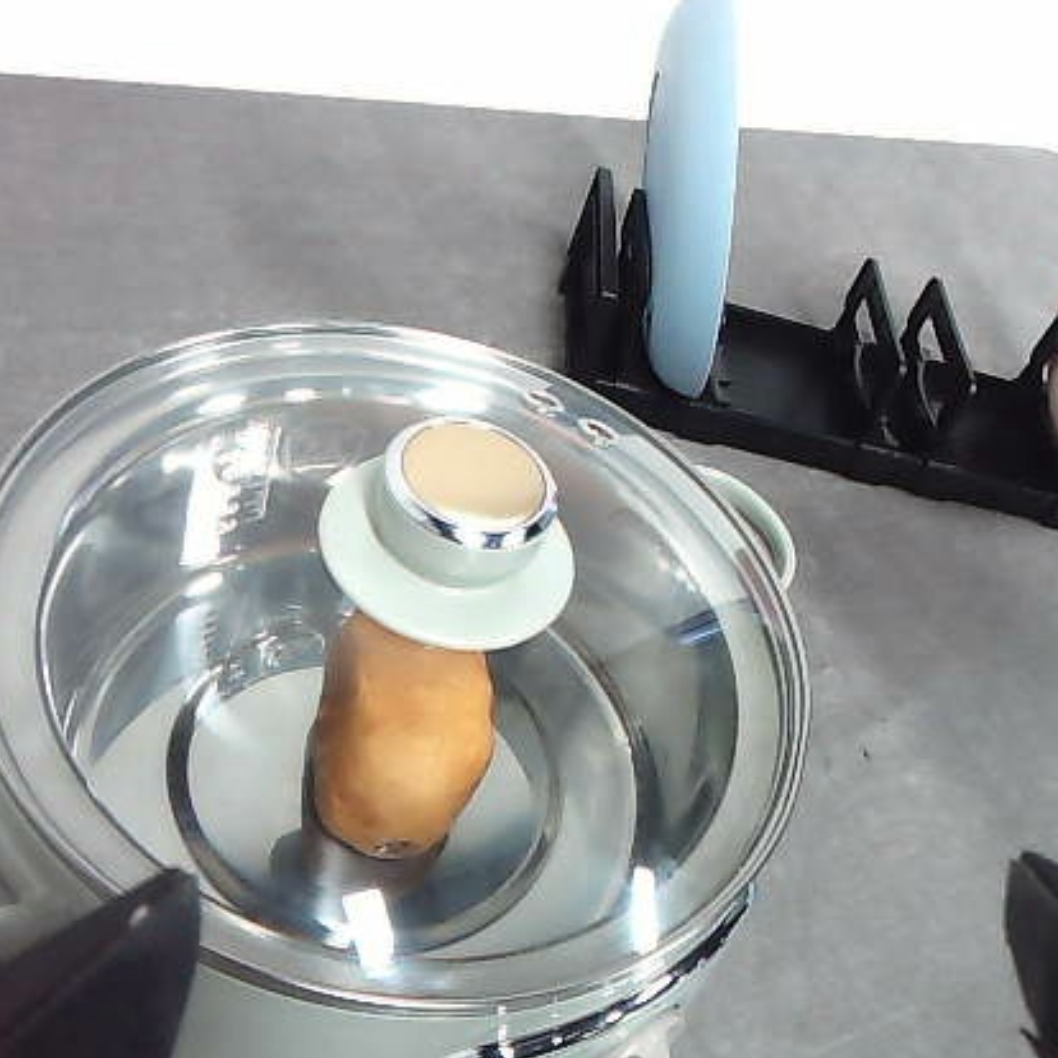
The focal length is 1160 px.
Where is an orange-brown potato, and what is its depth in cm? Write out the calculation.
Pixel: (402, 739)
Edges: (316, 719), (484, 772)
Apparent size = √((484 − 316)² + (772 − 719)²) = 176 px
Real size ≈ 5.7 cm
Distance = focal length × real size / apparent size = 1160 × 5.7 / 176 = 37.6 cm
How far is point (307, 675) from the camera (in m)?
0.441
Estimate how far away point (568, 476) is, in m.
0.414
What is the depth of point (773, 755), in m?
0.362
